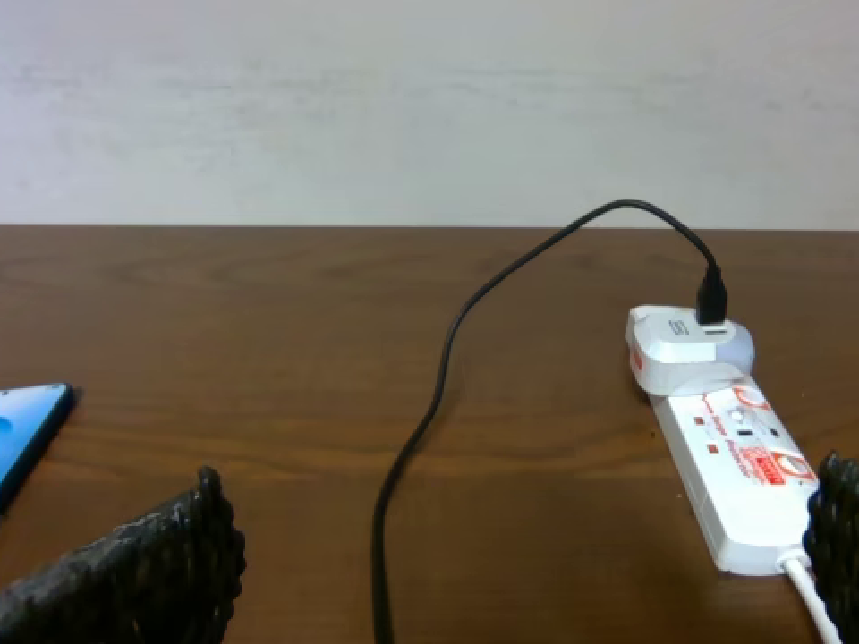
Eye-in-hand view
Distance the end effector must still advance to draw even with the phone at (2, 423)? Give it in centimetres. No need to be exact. Approximately 20 cm.
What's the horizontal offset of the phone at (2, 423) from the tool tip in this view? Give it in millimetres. About 295 mm left, I think.
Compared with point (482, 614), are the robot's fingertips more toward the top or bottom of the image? The robot's fingertips are nearer the top of the image than point (482, 614).
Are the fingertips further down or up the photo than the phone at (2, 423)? The fingertips are further down in the photo.
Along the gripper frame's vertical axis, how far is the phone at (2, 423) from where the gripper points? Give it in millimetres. Go 122 mm down.
